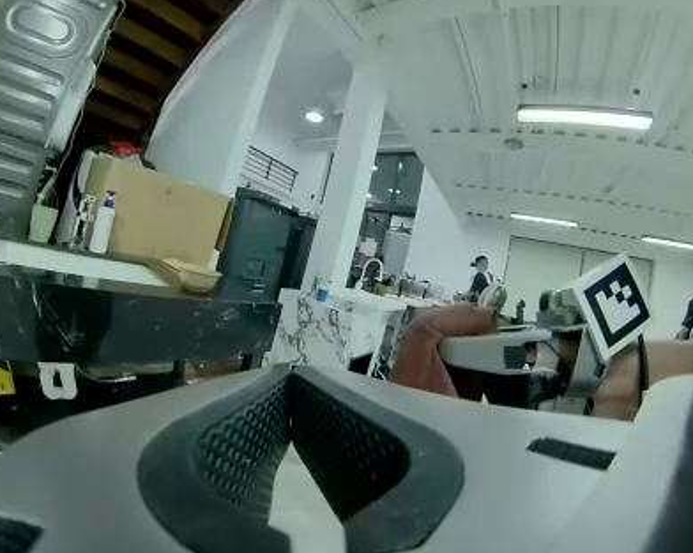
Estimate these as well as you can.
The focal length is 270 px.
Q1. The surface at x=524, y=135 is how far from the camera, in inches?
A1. 107.4 inches

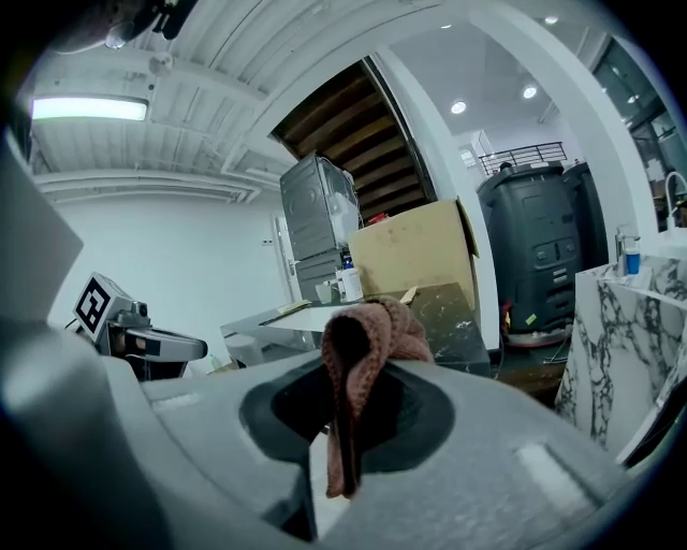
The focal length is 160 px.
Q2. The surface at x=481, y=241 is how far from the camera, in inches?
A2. 25.6 inches

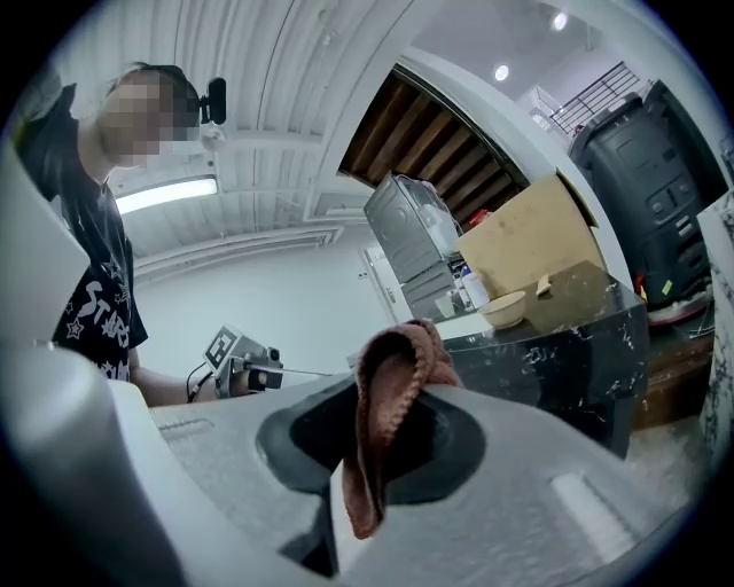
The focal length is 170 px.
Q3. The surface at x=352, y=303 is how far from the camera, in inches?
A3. 114.8 inches

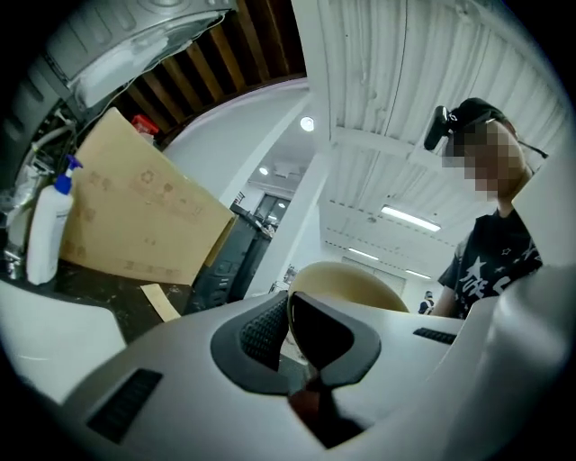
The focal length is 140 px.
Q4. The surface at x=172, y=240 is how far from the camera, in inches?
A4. 13.7 inches

